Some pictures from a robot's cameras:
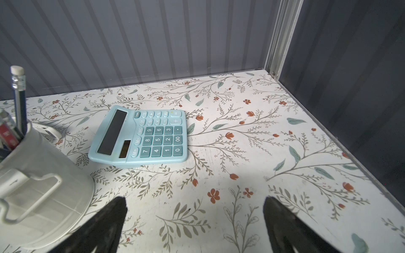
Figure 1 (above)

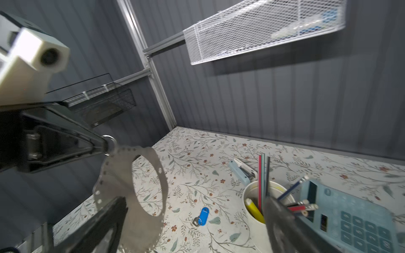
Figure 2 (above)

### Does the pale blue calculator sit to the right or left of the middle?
right

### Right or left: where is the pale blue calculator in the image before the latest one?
left

